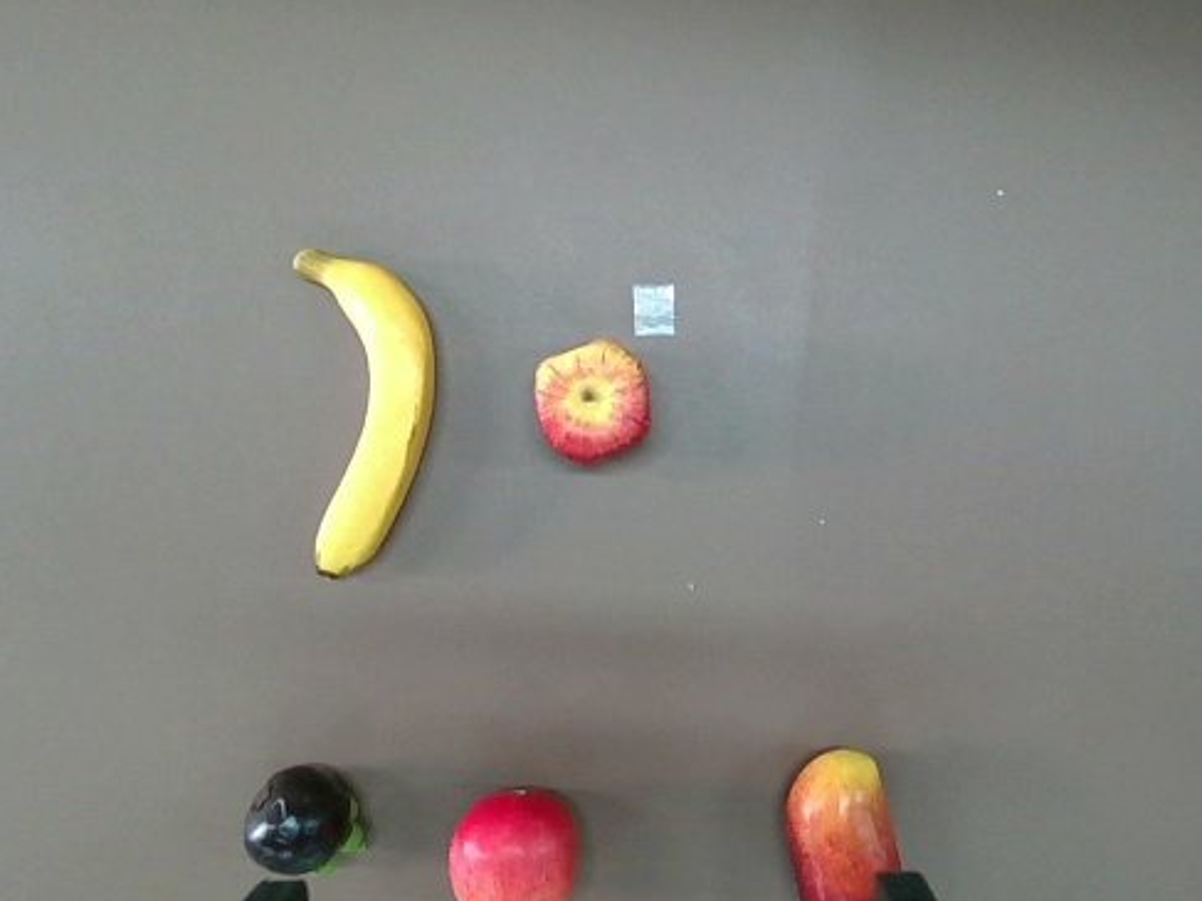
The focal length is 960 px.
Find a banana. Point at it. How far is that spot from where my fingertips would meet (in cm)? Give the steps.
Where the fingertips would meet: pixel (599, 898), depth: about 16.4 cm
Banana: pixel (381, 304), depth: about 54.0 cm
Ahead = object depth - fingertip depth = 54.0 - 16.4 = 37.6 cm
Right of the fingertips: about -14.7 cm
Down from the fingertips: about -19.3 cm
Straight-line distance = sqrt(ahead^2 + right^2 + down^2) = sqrt(37.6^2 + (-14.7)^2 + (-19.3)^2) = 44.7 cm
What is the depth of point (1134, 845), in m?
0.61
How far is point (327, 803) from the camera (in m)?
0.56
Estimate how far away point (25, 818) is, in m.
0.61
